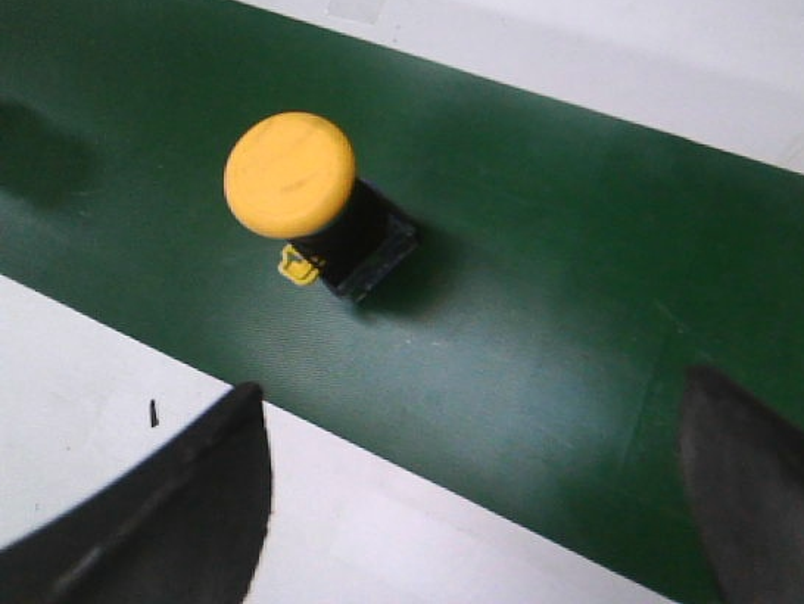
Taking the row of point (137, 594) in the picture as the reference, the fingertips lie above it.
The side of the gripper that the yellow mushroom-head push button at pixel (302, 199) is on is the left.
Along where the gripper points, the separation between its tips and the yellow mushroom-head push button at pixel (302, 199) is 84 millimeters.
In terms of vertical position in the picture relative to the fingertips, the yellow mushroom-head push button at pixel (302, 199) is further up.
